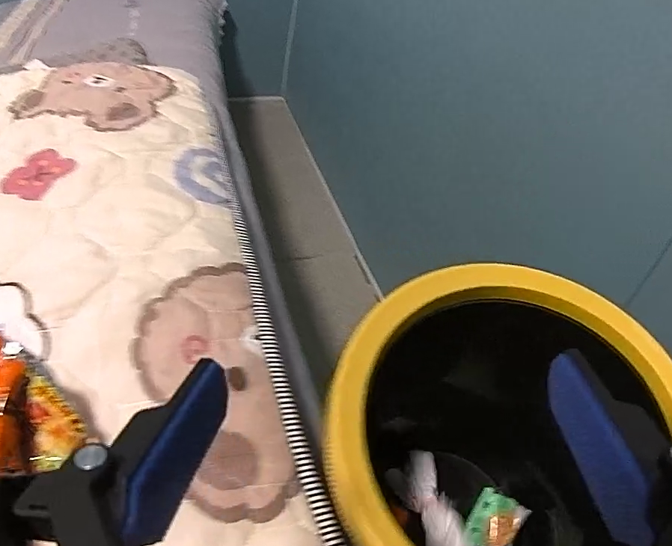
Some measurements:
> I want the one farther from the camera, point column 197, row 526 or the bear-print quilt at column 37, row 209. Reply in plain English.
When point column 197, row 526 and the bear-print quilt at column 37, row 209 are compared by camera distance, the farther is the bear-print quilt at column 37, row 209.
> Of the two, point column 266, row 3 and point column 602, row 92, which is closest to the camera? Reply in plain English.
Checking point column 266, row 3 against point column 602, row 92, the one with less depth is point column 602, row 92.
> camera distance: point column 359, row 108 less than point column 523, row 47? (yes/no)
No
